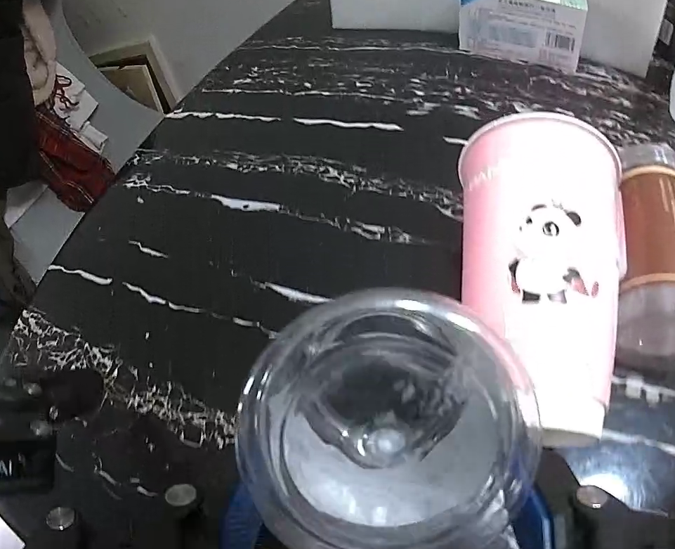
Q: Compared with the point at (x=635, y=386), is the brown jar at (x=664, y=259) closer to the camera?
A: yes
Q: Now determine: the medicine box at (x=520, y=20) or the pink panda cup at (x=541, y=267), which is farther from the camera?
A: the medicine box
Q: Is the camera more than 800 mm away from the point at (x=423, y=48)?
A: no
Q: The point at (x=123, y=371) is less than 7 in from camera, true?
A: no
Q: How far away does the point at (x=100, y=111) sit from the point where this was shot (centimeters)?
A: 81.1 cm
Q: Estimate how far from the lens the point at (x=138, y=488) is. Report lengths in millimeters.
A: 197 mm
